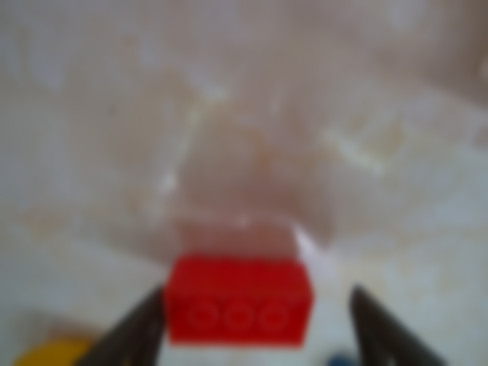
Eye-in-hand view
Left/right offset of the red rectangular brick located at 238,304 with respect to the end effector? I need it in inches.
Left by 0.3 in
